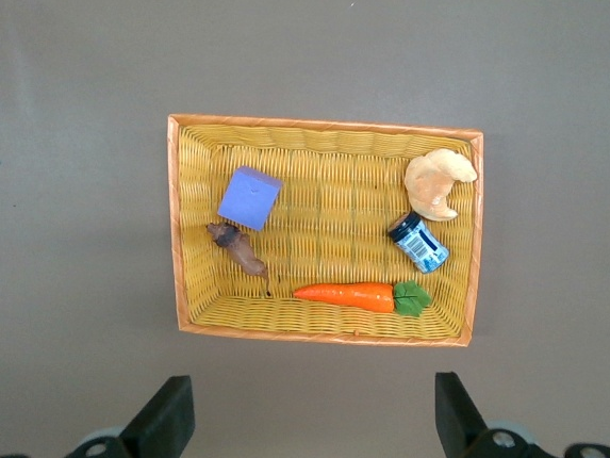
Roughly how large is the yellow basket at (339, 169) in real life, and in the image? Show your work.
Actual size ≈ 38.8 cm
Edges: (171, 224), (480, 239)
Apparent size = √((480 − 171)² + (239 − 224)²) = 309 px
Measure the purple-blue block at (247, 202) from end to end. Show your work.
Actual size ≈ 6.8 cm
Edges: (239, 222), (260, 172)
Apparent size = √((260 − 239)² + (222 − 172)²) = 54 px
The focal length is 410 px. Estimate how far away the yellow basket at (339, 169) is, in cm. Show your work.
Distance from the camera = focal length × actual size / apparent size = 410 × 38.8 / 309 = 51.5 cm
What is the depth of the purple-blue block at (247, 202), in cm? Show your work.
Distance from the camera = focal length × actual size / apparent size = 410 × 6.8 / 54 = 51.6 cm
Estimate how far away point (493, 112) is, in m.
0.558
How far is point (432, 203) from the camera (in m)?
0.534
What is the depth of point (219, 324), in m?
0.543
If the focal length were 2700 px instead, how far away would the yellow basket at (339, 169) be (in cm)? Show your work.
Distance from the camera = focal length × actual size / apparent size = 2700 × 38.8 / 309 = 339.0 cm
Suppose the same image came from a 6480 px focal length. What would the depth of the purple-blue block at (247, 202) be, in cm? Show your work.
Distance from the camera = focal length × actual size / apparent size = 6480 × 6.8 / 54 = 816.0 cm
